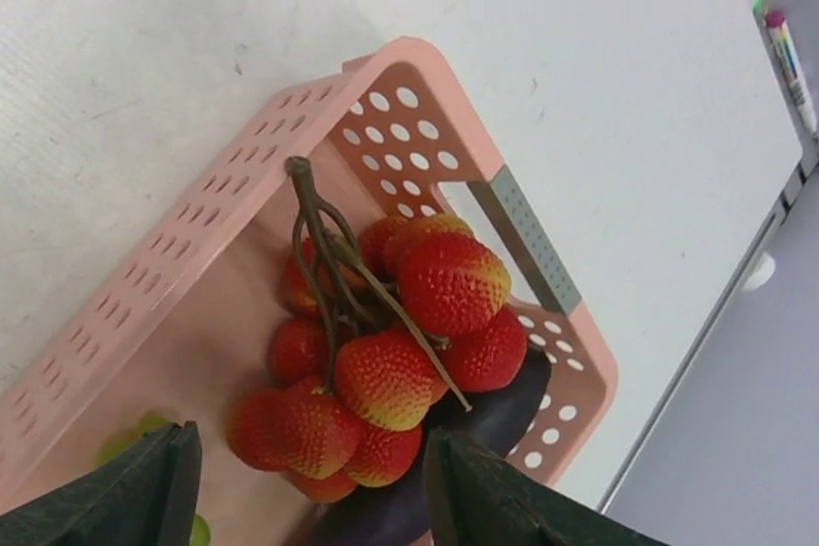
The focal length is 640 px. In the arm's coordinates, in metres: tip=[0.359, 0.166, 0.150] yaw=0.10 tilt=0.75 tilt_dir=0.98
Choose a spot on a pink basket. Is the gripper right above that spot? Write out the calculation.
Pink basket: pixel (154, 309)
Where the gripper would land: (138, 307)
Error right in the picture ≈ -0.017 m (measured in the arm's xy plane; from this camera angle, the point appears right of the landing spot)
Error up in the picture ≈ 0.019 m
Picture right, in the arm's axes = (cos(yaw), sin(yaw)) = (cos(0.10), sin(0.10)) = (0.995, 0.100)
Picture up, in the arm's axes = (-sin(yaw), cos(yaw)) = (-0.100, 0.995)
Move = error right · picture right + error up · picture up = -0.017 · (0.995, 0.100) + 0.019 · (-0.100, 0.995) = (-0.019, 0.017) m
Target = tip + move = (0.359, 0.166) + (-0.019, 0.017) = (0.340, 0.183) m
Distance to move = √((-0.019)² + 0.017²) = 0.025 m
Lined up (within 0.02 m)? 0.025 ≥ 0.02, so no
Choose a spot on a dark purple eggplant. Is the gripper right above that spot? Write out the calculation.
Dark purple eggplant: pixel (366, 527)
Where the gripper would land: (138, 307)
Error right in the picture ≈ 0.085 m
Error up in the picture ≈ -0.107 m
Picture right, in the arm's axes = (cos(yaw), sin(yaw)) = (cos(0.10), sin(0.10)) = (0.995, 0.100)
Picture up, in the arm's axes = (-sin(yaw), cos(yaw)) = (-0.100, 0.995)
Move = error right · picture right + error up · picture up = 0.085 · (0.995, 0.100) + (-0.107) · (-0.100, 0.995) = (0.095, -0.098) m
Target = tip + move = (0.359, 0.166) + (0.095, -0.098) = (0.454, 0.068) m
Distance to move = √(0.095² + (-0.098)²) = 0.136 m
Lined up (within 0.02 m)? 0.136 ≥ 0.02, so no
